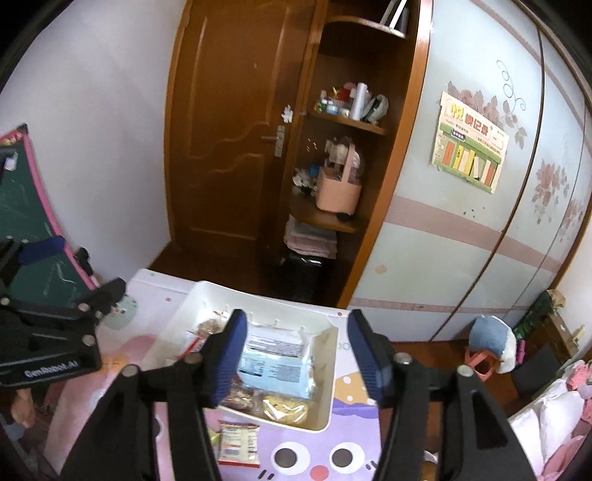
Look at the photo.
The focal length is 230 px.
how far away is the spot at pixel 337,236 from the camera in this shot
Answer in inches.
I'd estimate 48.5 in.
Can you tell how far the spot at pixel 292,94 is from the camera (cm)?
That's 106.7 cm.
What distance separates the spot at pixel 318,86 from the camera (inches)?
I'd say 39.9 in.
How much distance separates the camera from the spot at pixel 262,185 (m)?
The spot at pixel 262,185 sits about 1.406 m away.
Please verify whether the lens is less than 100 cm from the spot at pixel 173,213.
No.
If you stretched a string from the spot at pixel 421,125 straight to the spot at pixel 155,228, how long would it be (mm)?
Close to 1655 mm.
